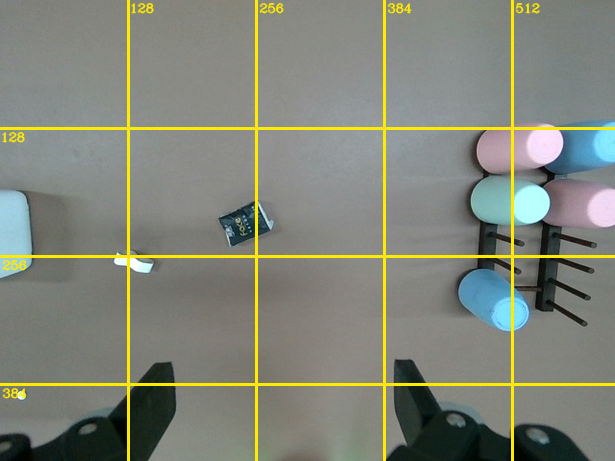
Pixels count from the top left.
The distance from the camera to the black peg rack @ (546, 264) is 638mm.
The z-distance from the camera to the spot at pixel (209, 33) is 590mm.
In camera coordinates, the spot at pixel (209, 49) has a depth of 595mm.
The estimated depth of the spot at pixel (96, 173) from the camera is 634mm.
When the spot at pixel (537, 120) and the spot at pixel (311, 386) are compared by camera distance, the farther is the spot at pixel (311, 386).
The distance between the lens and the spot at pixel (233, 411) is 715mm.
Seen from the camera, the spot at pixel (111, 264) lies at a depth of 665mm.
